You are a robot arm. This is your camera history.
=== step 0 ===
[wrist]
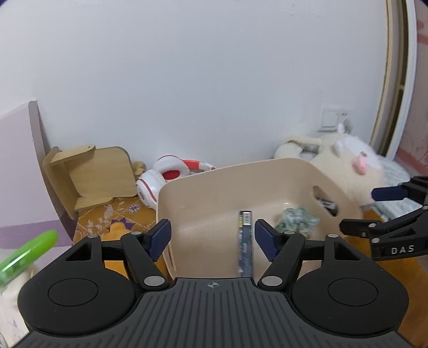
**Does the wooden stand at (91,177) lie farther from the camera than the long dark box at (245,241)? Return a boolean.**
true

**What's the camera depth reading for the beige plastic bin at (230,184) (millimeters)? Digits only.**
367

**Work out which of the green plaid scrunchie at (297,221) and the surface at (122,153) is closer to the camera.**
green plaid scrunchie at (297,221)

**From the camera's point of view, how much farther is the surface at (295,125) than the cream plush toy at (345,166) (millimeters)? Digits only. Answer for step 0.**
202

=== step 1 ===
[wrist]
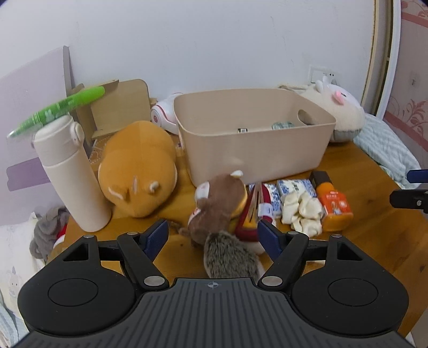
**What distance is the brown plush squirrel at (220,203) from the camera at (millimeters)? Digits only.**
250

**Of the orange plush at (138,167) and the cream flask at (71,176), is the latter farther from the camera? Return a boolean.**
false

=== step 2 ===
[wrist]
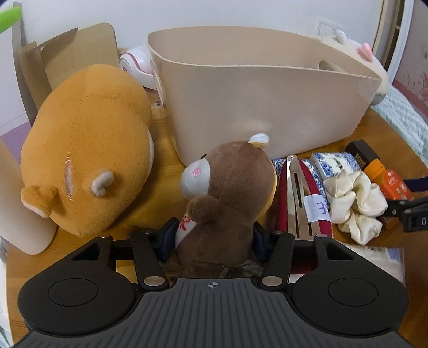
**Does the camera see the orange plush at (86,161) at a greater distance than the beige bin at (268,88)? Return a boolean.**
false

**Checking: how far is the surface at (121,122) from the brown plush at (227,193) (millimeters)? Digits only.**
89

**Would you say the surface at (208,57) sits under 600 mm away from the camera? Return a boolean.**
true

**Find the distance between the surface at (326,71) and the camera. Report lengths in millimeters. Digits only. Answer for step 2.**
126

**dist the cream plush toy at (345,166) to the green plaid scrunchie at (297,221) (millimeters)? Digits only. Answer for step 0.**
159

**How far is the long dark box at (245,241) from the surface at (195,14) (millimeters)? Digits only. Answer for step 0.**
463

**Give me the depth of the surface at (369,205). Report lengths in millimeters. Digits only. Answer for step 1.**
307

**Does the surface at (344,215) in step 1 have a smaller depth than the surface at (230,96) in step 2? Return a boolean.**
false

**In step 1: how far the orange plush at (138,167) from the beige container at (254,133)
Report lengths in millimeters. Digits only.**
161

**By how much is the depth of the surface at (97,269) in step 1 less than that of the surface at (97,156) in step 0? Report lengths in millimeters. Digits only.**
320

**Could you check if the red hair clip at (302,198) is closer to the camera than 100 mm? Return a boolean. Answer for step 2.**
false

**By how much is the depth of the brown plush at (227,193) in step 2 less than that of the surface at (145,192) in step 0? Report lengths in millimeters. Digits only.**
280

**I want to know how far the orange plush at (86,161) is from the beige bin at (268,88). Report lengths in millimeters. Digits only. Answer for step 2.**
129

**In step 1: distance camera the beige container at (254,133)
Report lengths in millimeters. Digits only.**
262

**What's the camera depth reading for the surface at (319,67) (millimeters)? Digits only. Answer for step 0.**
456

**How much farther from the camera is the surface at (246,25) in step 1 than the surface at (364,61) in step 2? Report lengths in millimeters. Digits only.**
212

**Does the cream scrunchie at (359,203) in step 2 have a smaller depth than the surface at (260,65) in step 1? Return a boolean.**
true

